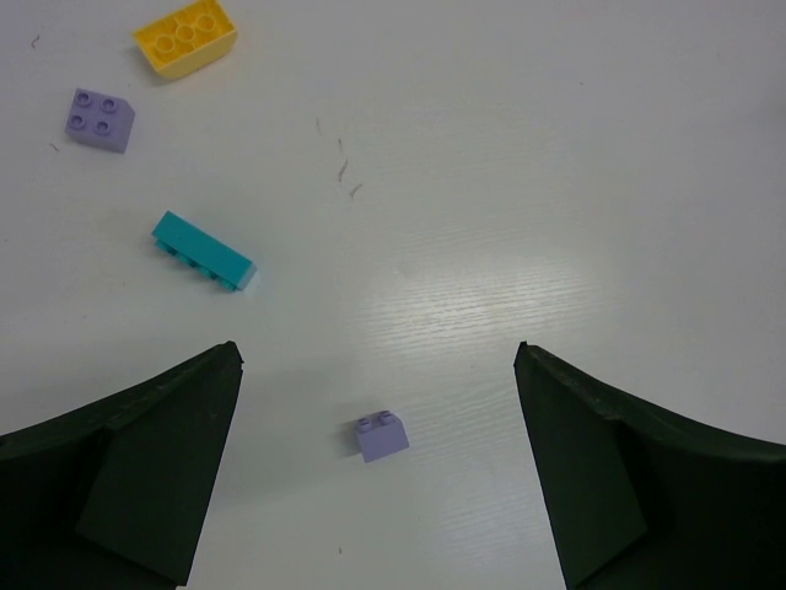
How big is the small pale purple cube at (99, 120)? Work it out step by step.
Physical span: about 3.4 cm
Opposite edges: (93, 145), (107, 95)
Span in pixels = sqrt((107 - 93)^2 + (145 - 95)^2) = 52 px
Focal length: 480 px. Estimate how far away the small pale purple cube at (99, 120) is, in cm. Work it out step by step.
Distance from the camera = focal length * physical span / span in pixels = 480 * 3.4 / 52 = 31.4 cm
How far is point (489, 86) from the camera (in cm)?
39.2
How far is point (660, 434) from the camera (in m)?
0.077
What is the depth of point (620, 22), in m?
0.421
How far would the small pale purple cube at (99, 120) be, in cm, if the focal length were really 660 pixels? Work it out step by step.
Distance from the camera = focal length * physical span / span in pixels = 660 * 3.4 / 52 = 43.2 cm
